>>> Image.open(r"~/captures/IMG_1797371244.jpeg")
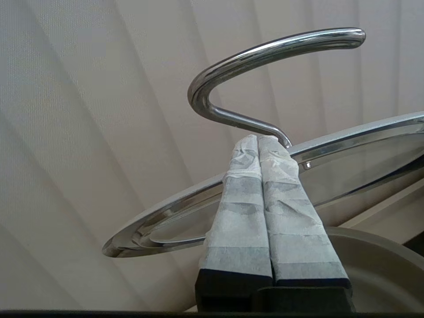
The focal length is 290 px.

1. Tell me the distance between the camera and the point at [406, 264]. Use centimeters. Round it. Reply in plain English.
About 30 cm from the camera.
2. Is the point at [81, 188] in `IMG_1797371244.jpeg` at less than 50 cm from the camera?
yes
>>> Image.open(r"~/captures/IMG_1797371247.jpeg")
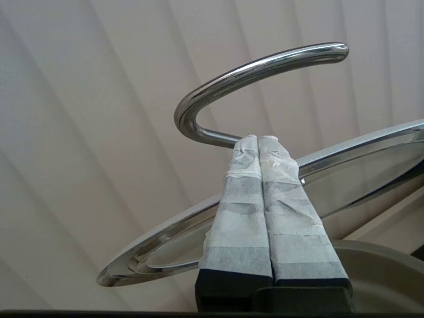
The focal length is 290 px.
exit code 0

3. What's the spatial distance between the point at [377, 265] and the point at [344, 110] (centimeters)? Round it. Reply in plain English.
22 cm or so.
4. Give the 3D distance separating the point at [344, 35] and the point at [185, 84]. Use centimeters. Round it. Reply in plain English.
They're about 23 cm apart.
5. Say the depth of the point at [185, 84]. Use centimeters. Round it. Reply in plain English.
I'd say 32 cm.
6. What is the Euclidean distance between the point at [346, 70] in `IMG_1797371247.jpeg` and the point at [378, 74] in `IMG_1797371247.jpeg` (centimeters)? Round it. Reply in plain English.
It's about 6 cm.
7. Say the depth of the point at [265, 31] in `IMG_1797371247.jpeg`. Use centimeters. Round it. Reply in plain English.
It's 33 cm away.
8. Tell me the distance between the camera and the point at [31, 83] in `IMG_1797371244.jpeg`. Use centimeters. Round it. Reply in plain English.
About 28 cm from the camera.
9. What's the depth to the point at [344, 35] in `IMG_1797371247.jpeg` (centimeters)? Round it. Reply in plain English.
Its depth is about 37 cm.
